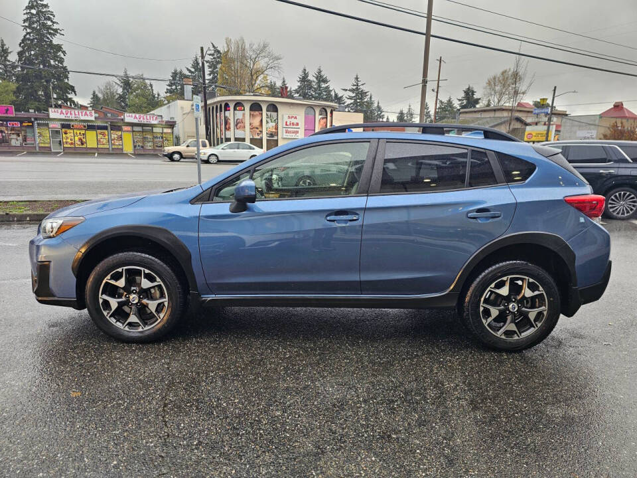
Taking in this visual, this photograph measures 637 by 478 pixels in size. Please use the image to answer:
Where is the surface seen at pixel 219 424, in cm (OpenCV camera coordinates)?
(-56, 106, 246)

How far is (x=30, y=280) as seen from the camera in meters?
4.92

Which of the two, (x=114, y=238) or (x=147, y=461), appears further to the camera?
(x=114, y=238)

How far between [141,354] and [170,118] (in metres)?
55.4

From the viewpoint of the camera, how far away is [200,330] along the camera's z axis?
3754 mm

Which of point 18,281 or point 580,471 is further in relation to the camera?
point 18,281

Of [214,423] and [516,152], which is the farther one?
[516,152]

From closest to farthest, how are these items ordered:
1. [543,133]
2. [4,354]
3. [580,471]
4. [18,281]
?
1. [580,471]
2. [4,354]
3. [18,281]
4. [543,133]

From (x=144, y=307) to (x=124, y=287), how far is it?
222mm

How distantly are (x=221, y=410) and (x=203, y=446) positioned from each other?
324mm

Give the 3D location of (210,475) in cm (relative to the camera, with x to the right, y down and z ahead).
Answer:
(-52, 113, 207)

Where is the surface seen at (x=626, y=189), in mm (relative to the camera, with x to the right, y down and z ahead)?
(7059, -1135, 9922)

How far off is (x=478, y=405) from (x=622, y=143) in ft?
32.8

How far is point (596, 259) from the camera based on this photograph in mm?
3289

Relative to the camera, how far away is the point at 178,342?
3.49m

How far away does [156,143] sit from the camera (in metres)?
44.9

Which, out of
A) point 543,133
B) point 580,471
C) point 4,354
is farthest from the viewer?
point 543,133

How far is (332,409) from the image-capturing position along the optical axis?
8.62 feet

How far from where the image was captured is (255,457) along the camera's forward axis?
2.21m

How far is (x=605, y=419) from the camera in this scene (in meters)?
2.57

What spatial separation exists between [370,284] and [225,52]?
6206 centimetres

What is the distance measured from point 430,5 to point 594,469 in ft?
60.4

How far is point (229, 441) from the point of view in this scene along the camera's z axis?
232cm
